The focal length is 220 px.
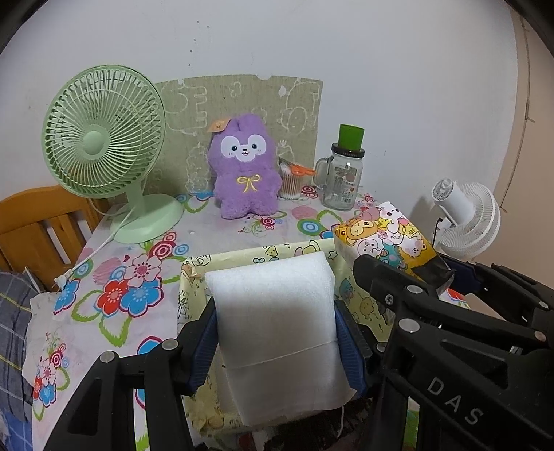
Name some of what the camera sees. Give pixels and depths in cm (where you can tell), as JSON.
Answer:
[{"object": "glass jar", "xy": [340, 178]}, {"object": "fabric bin", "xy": [200, 303]}, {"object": "white foam block", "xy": [276, 338], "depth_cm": 9.5}, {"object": "green desk fan", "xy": [101, 145], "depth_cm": 22.3}, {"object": "purple plush toy", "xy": [244, 167], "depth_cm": 41.4}]

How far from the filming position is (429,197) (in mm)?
729

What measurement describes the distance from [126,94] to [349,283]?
0.39m

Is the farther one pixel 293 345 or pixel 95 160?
pixel 95 160

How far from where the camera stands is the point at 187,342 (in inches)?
2.84

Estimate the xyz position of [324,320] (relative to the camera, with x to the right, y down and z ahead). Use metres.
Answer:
(0.023, 0.045, 0.099)

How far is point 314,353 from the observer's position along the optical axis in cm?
9.2

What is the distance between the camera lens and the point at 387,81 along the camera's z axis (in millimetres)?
465

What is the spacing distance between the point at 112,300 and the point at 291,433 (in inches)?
11.79

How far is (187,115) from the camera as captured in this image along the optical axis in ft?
1.41

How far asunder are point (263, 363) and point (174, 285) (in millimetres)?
250

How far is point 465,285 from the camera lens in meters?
0.10

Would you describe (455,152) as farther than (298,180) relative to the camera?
Yes

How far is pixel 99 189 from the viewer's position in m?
0.27

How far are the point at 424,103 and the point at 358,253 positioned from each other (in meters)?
0.69

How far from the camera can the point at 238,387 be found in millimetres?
86

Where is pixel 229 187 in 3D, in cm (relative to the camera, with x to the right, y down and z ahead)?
(-9.1, -7.3, 41.7)

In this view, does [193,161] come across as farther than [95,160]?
Yes
